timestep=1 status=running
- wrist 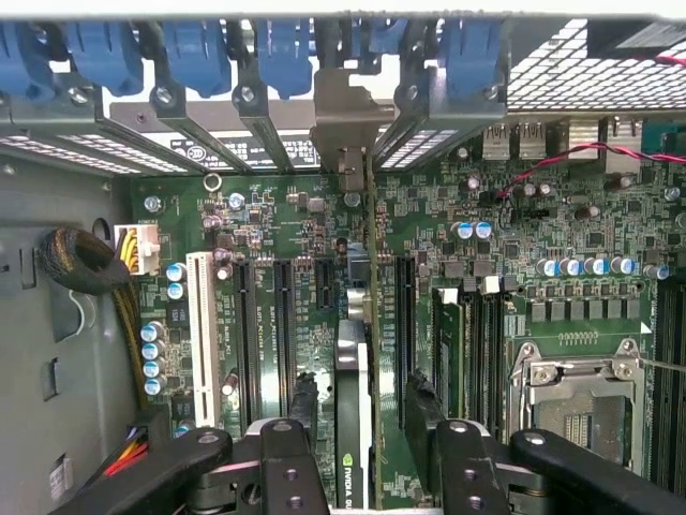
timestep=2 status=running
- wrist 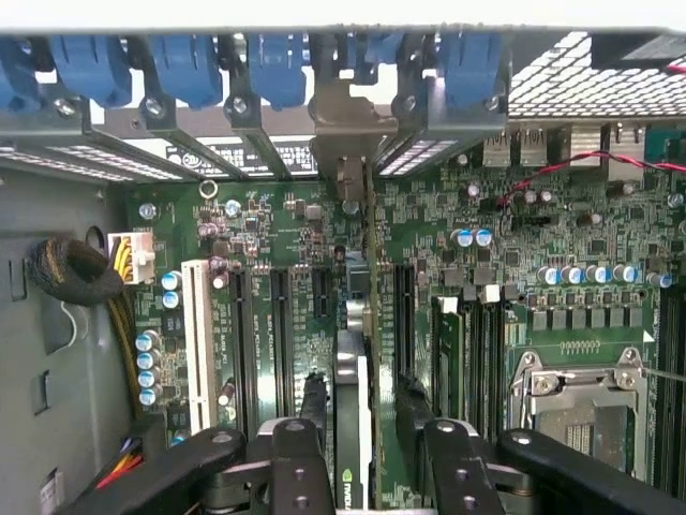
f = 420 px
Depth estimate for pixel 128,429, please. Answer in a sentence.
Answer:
Seen from the camera, pixel 128,429 lies at a depth of 8.3 in.
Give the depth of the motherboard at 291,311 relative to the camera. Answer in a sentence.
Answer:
In this image, the depth of the motherboard at 291,311 is roughly 8.4 in.
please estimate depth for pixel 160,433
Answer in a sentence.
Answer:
As far as I can tell, pixel 160,433 is 8.2 in from the camera.
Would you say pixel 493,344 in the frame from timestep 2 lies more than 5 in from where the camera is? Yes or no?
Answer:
Yes.
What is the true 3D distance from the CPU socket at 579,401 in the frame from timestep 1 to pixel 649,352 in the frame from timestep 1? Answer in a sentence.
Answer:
A straight line from the CPU socket at 579,401 in the frame from timestep 1 to pixel 649,352 in the frame from timestep 1 would be 1.9 in long.
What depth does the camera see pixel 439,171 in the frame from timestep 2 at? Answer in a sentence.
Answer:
The image puts pixel 439,171 in the frame from timestep 2 at a depth of 8.4 in.
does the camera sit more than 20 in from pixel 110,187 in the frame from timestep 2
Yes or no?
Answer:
No.
